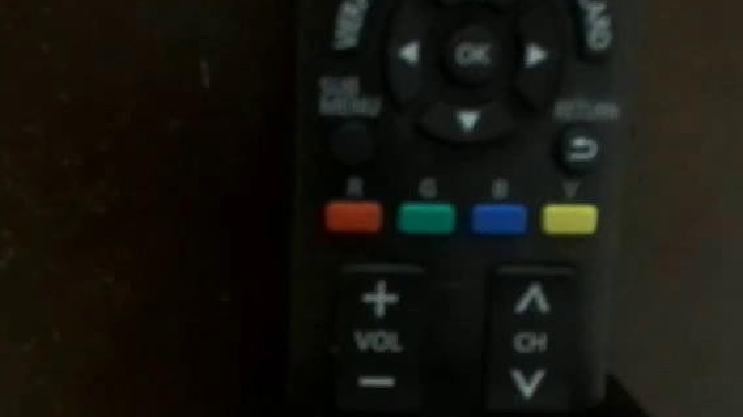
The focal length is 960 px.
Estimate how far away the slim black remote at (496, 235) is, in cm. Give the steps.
Real size ≈ 4.7 cm
Opposite edges: (295, 224), (611, 242)
Apparent size = √((611 - 295)² + (242 - 224)²) = 317 px
Depth = focal length · real size / apparent size = 960 · 4.7 / 317 = 14.2 cm
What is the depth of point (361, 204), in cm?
14.0
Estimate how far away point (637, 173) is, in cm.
17.9
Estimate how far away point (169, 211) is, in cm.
17.4
